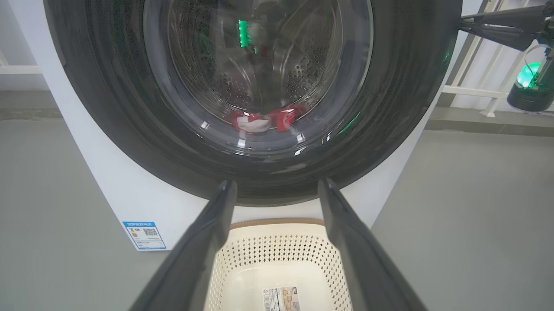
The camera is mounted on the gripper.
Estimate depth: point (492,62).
approximately 49.1 in

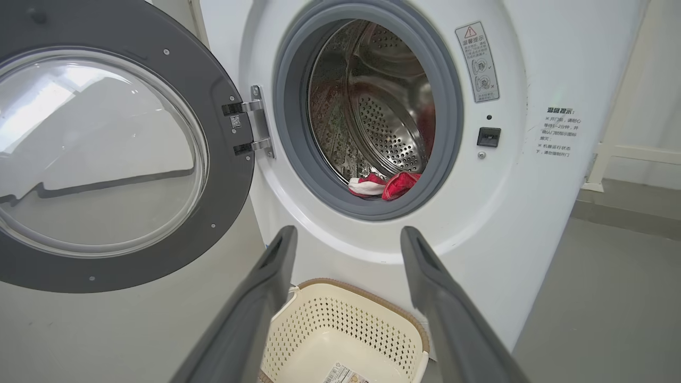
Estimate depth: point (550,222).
approximately 11.4 in

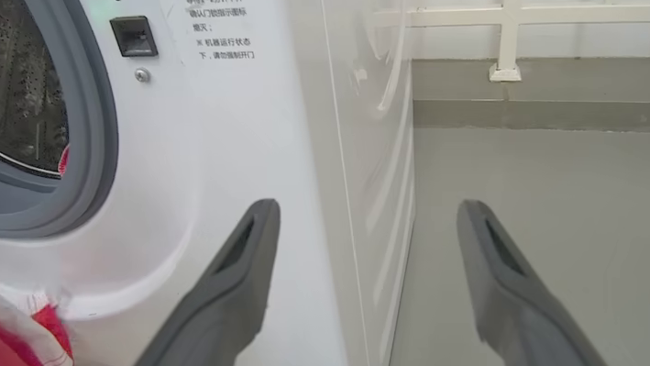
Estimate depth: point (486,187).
approximately 34.9 in

